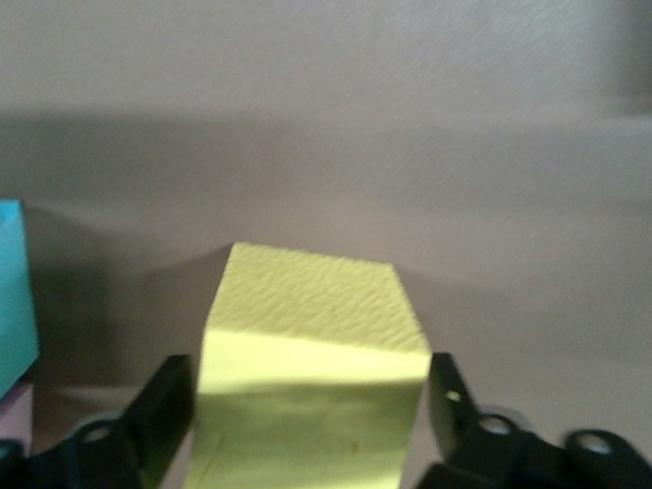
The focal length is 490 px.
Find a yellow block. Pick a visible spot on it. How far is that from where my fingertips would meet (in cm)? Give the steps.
Where the fingertips would meet: at (310, 366), depth ≈ 16.4 cm
Yellow block: at (316, 357), depth ≈ 12.3 cm
Ahead = object depth - fingertip depth = 12.3 - 16.4 = -4.1 cm
Right of the fingertips ≈ 0.4 cm
Down from the fingertips ≈ -1.7 cm
Total distance = √(ahead² + right² + down²) = √((-4.1)² + 0.4² + (-1.7)²) = 4.5 cm
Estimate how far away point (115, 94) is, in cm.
15.8
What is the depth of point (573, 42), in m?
0.17
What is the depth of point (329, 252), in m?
0.18
